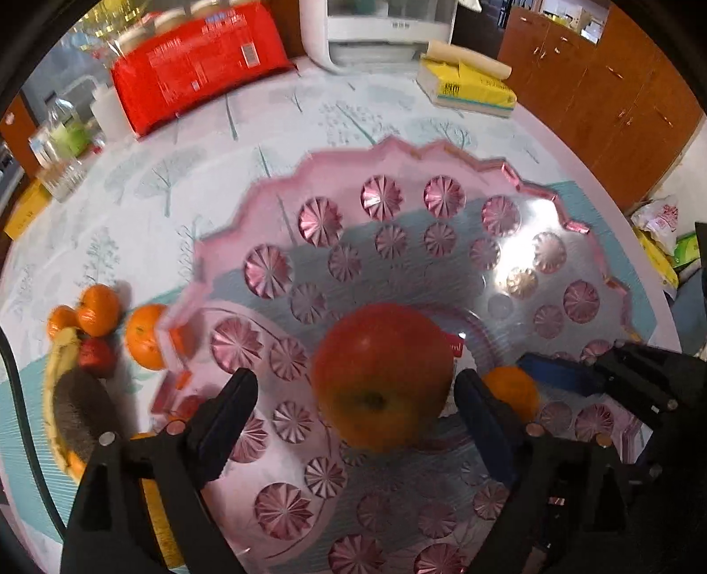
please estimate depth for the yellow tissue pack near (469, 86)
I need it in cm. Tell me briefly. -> The yellow tissue pack near (469, 86) sits about 28.2 cm away.
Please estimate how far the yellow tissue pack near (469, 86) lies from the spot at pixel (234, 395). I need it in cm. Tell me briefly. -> Roughly 42.8 cm.
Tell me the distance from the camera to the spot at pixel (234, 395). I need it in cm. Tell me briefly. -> Close to 8.7 cm.
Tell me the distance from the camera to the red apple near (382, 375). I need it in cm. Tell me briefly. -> About 9.6 cm from the camera.
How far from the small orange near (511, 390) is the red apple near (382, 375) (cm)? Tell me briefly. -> Close to 8.3 cm.
